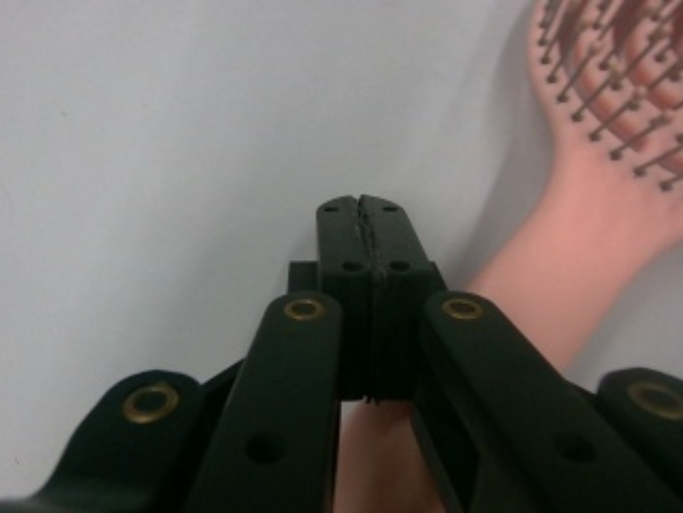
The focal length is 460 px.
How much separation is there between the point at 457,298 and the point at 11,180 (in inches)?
5.11

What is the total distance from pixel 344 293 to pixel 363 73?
6.3 centimetres

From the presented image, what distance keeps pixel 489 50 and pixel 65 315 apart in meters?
0.130

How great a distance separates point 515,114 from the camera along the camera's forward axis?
11.0 centimetres

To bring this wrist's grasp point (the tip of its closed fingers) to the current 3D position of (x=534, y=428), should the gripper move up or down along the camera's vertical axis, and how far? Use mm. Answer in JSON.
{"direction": "down", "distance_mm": 18}

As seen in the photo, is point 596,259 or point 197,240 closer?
point 596,259

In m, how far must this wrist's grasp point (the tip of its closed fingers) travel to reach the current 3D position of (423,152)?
0.030

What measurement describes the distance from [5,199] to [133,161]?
42 mm

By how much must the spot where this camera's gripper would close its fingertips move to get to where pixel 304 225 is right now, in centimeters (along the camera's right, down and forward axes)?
(-1.6, -1.0, 0.4)

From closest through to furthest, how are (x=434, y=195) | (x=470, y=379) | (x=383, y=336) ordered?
(x=470, y=379) < (x=383, y=336) < (x=434, y=195)

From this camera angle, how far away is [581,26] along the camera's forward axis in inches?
3.49

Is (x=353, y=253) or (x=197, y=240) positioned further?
(x=197, y=240)

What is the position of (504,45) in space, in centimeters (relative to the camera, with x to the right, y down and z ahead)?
(3.9, -5.0, 11.1)

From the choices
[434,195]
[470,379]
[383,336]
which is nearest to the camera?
[470,379]

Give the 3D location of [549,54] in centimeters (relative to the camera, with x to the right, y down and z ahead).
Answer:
(4.1, -4.0, 9.3)

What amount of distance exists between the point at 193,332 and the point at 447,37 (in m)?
0.097

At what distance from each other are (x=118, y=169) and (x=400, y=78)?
0.079m

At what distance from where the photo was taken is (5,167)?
13.2cm

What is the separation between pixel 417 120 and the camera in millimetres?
113

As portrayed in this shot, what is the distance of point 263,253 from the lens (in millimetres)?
116

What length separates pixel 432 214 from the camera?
111 millimetres

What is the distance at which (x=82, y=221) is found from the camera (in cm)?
12.6

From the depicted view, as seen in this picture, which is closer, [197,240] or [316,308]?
[316,308]

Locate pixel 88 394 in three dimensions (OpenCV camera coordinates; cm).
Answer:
(-6.7, 3.7, 12.0)

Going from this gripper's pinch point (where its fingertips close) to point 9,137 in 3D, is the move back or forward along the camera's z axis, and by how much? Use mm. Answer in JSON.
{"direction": "forward", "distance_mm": 20}

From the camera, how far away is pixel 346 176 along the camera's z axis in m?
0.115

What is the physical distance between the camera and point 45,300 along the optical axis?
4.93 inches
